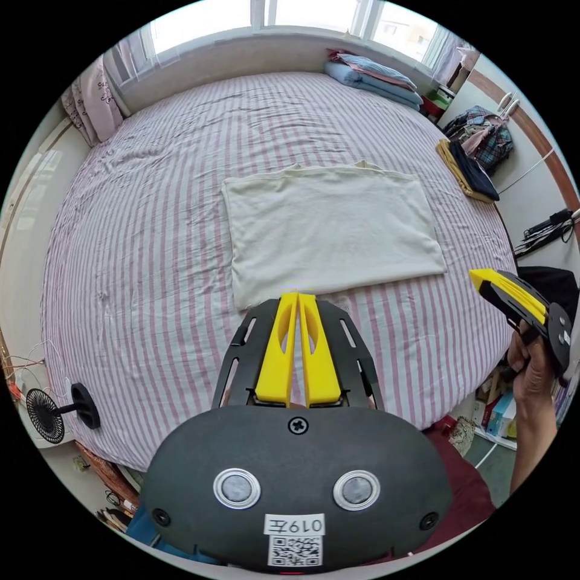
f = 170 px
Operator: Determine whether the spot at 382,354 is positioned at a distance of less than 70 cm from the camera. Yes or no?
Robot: Yes.
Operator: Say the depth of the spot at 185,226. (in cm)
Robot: ~30.1 cm.
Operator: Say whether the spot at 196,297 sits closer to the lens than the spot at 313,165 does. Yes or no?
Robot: Yes.
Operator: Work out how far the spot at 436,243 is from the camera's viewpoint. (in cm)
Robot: ~29.2 cm.
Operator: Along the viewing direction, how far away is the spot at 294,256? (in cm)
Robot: ~29.2 cm.
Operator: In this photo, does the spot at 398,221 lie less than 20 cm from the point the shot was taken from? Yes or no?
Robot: No.
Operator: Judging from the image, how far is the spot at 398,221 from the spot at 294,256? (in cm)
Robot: ~24.1 cm.
